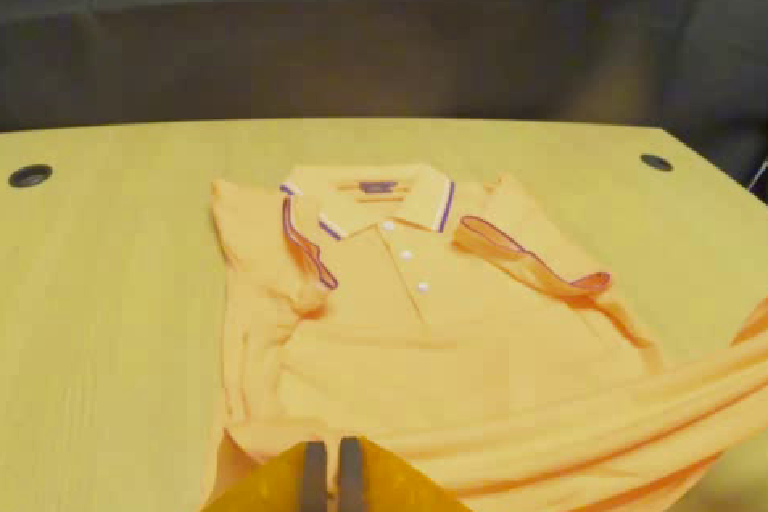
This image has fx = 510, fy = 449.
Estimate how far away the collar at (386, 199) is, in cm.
54.7
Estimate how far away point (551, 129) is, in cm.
75.3
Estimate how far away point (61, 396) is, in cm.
30.3
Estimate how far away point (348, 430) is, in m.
0.293
